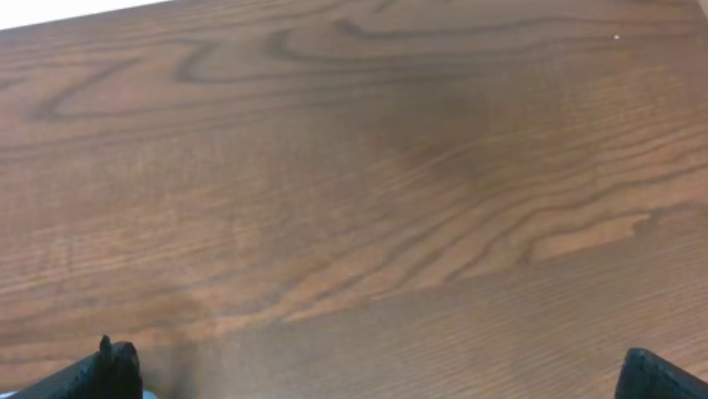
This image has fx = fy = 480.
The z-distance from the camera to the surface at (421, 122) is 0.466m.
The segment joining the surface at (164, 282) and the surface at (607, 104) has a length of 0.450m.
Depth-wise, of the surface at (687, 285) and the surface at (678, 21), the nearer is the surface at (687, 285).
